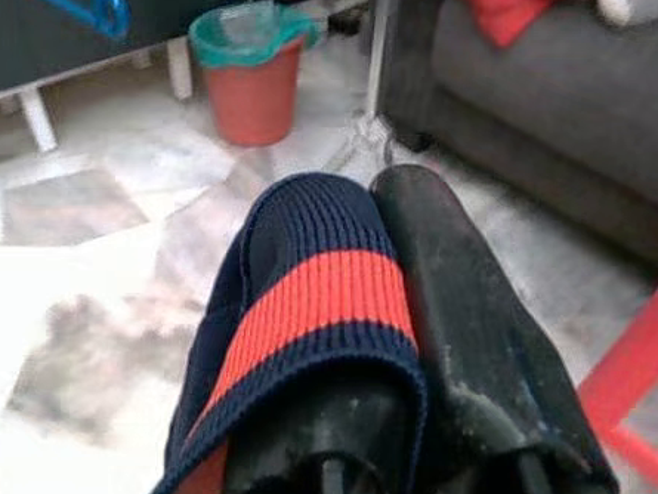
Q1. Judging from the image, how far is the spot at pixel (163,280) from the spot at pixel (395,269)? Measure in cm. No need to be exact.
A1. Approximately 108 cm.

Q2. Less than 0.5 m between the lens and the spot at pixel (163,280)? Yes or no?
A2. no

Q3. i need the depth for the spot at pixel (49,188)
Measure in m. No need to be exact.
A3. It's roughly 1.29 m from the lens.

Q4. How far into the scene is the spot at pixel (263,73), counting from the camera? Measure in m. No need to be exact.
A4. Somewhere near 1.29 m.

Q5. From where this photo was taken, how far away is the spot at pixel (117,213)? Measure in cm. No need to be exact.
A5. It's about 123 cm away.

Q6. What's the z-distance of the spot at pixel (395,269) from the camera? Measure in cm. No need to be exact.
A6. It's 7 cm away.

